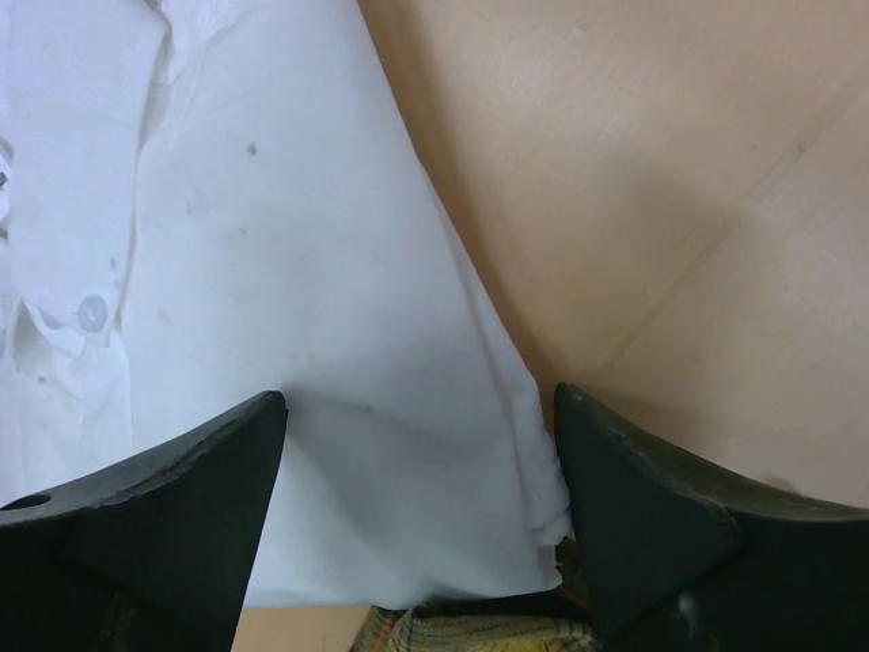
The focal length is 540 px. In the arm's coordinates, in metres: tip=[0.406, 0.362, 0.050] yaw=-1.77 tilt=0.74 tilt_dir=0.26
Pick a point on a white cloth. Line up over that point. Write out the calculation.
White cloth: pixel (300, 268)
Where the gripper would land: (418, 399)
Error right in the picture ≈ -0.035 m
Error up in the picture ≈ 0.035 m
Picture right, in the arm's axes = (cos(yaw), sin(yaw)) = (cos(-1.77), sin(-1.77)) = (-0.198, -0.980)
Picture up, in the arm's axes = (-sin(yaw), cos(yaw)) = (0.980, -0.198)
Move = error right · picture right + error up · picture up = -0.035 · (-0.198, -0.980) + 0.035 · (0.980, -0.198) = (0.041, 0.027) m
Goal = tip + move = (0.406, 0.362) + (0.041, 0.027) = (0.447, 0.389) m
Length of the move = √(0.041² + 0.027²) = 0.049 m
Lined up already (within 0.02 m)? 0.049 ≥ 0.02, so no
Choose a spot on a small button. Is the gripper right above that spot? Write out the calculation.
Small button: pixel (91, 309)
Where the gripper would land: (418, 399)
Error right in the picture ≈ -0.125 m
Error up in the picture ≈ 0.019 m
Picture right, in the arm's axes = (cos(yaw), sin(yaw)) = (cos(-1.77), sin(-1.77)) = (-0.198, -0.980)
Picture up, in the arm's axes = (-sin(yaw), cos(yaw)) = (0.980, -0.198)
Move = error right · picture right + error up · picture up = -0.125 · (-0.198, -0.980) + 0.019 · (0.980, -0.198) = (0.043, 0.119) m
Goal = tip + move = (0.406, 0.362) + (0.043, 0.119) = (0.449, 0.481) m
Length of the move = √(0.043² + 0.119²) = 0.127 m
Lined up (within 0.02 m)? 0.127 ≥ 0.02, so no
